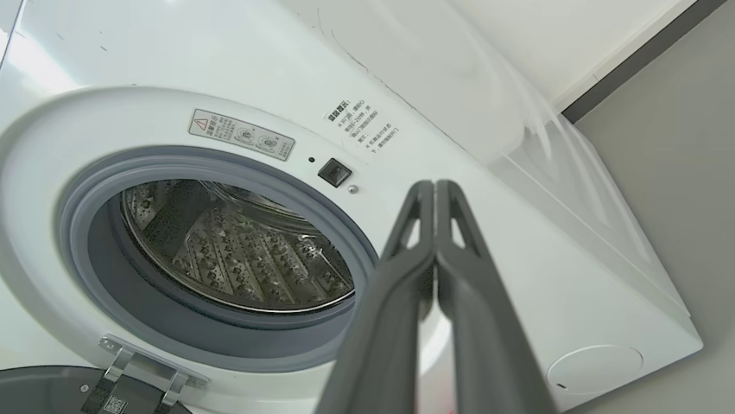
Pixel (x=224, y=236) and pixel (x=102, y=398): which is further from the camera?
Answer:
pixel (x=224, y=236)
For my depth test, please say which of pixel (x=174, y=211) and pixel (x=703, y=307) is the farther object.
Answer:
pixel (x=174, y=211)
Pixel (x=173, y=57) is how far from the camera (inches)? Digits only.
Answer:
12.3
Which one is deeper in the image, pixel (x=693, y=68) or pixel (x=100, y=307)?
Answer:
pixel (x=693, y=68)
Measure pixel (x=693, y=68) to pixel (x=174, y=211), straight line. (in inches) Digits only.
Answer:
38.1
